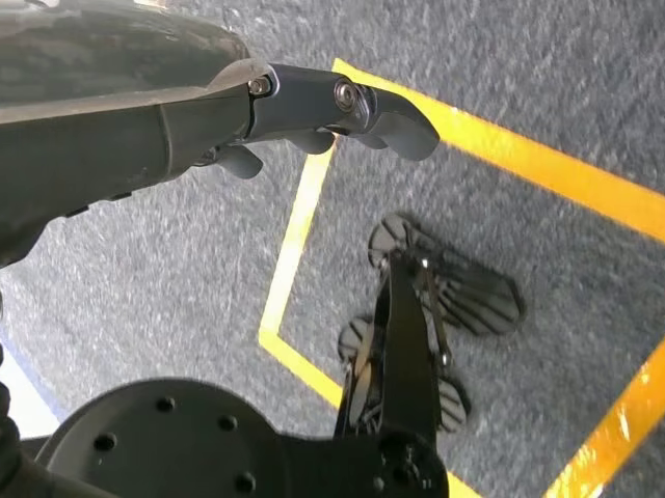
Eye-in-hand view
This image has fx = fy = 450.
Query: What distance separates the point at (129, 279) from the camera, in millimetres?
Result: 1103 millimetres
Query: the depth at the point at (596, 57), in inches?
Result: 19.4 inches
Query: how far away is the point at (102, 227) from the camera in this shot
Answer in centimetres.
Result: 111.6 centimetres
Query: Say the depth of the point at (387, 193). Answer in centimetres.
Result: 66.3 centimetres
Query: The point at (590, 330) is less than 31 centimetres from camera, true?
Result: No
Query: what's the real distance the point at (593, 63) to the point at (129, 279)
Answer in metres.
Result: 1.038 metres
